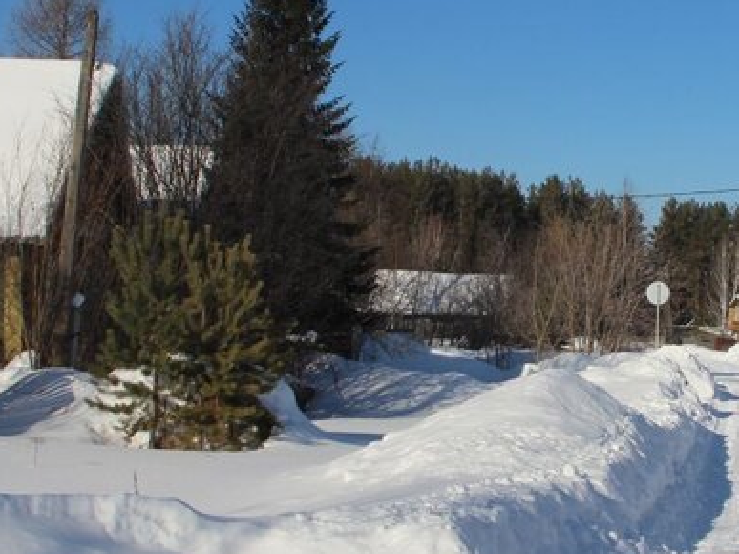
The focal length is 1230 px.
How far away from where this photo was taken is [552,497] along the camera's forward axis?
392 inches

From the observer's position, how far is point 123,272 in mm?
15900

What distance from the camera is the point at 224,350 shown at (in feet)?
50.6

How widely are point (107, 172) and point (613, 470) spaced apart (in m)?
16.3

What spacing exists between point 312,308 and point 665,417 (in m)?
8.87

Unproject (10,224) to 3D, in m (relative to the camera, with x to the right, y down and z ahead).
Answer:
(-6.98, -1.01, 25.92)

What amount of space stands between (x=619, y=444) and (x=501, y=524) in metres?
6.14

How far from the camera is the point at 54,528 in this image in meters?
6.93

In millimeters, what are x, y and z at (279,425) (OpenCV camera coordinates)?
(-1133, 1939, 16382)

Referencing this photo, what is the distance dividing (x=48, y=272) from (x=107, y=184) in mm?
3313

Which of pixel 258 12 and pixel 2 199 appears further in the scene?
pixel 258 12

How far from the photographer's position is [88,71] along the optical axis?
22.5 metres

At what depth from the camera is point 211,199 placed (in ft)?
81.1

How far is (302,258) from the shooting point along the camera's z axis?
2539 cm

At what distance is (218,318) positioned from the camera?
15.5m

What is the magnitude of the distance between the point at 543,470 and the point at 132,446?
6.05 metres

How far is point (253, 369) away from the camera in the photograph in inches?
614

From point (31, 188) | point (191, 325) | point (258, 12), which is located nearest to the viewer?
point (191, 325)

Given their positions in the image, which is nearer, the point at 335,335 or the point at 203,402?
the point at 203,402

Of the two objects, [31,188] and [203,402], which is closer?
[203,402]

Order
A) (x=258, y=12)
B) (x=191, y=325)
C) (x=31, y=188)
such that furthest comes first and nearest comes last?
(x=258, y=12) > (x=31, y=188) > (x=191, y=325)

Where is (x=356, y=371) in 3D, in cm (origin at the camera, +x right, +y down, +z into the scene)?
(-27, 224, 2933)

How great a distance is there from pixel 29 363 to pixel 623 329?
35.8 m
